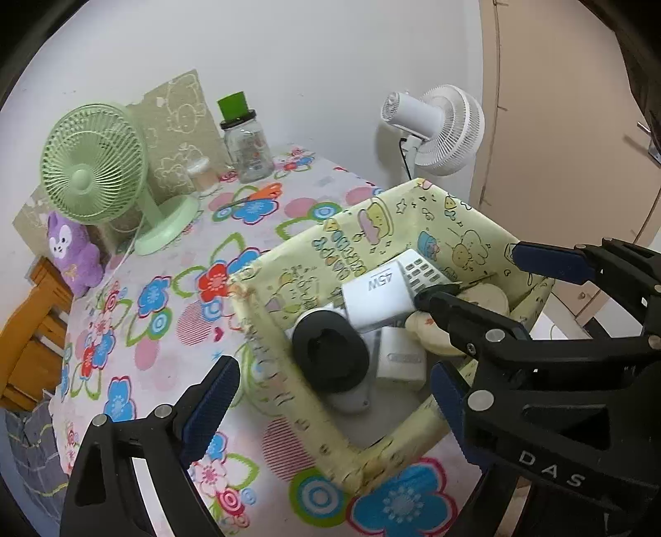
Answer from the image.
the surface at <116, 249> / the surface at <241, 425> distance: 56 cm
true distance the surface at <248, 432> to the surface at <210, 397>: 15 cm
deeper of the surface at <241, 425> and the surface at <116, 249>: The surface at <116, 249>
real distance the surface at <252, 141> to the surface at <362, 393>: 45 cm
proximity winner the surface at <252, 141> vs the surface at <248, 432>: The surface at <248, 432>
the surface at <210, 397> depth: 8 cm
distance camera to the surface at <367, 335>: 21 cm
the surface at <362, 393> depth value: 19 cm
